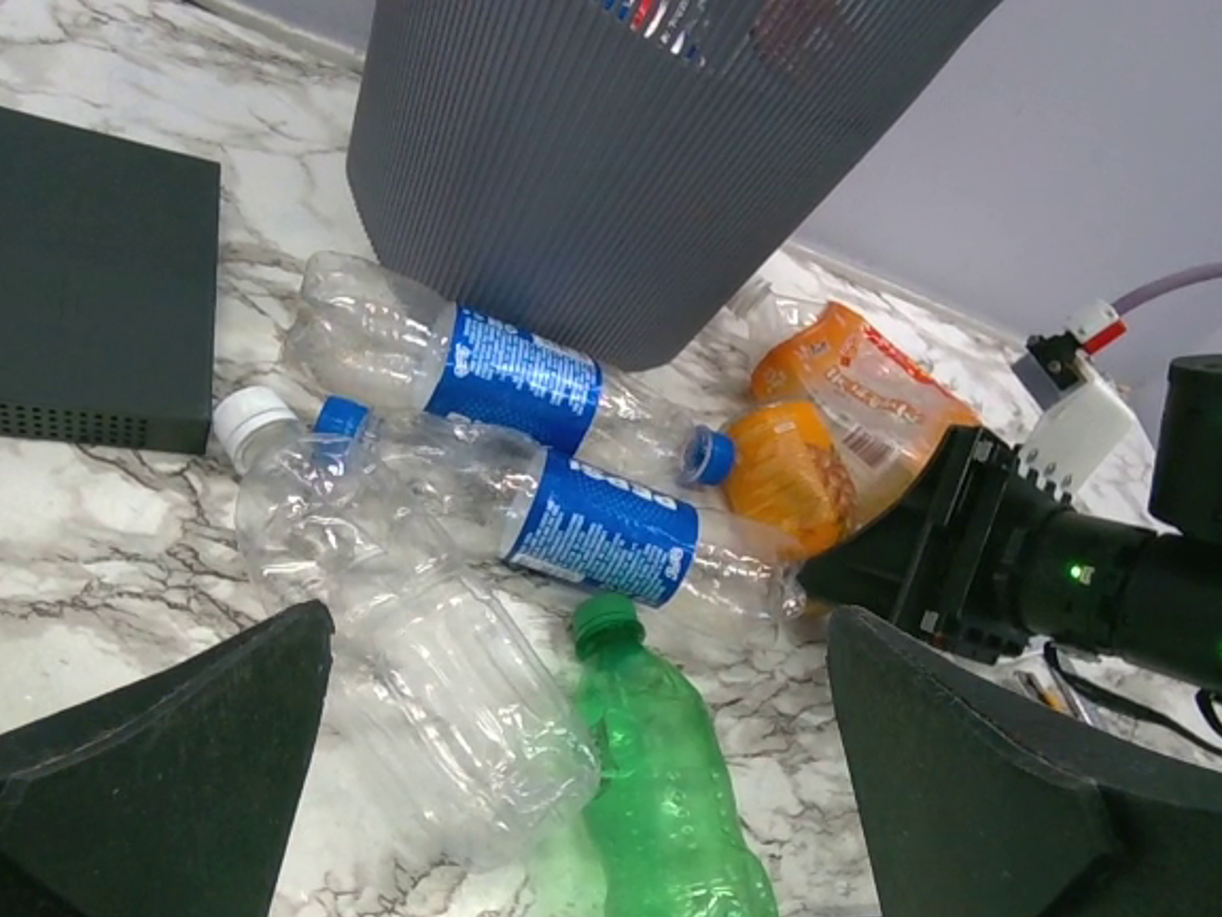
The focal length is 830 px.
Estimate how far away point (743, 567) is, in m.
0.387
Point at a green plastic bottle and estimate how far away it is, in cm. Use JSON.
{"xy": [690, 911], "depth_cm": 27.6}
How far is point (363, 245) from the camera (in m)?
0.457
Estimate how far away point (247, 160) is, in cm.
45.0
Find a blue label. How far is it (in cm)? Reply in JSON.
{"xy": [605, 531], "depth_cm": 36.2}
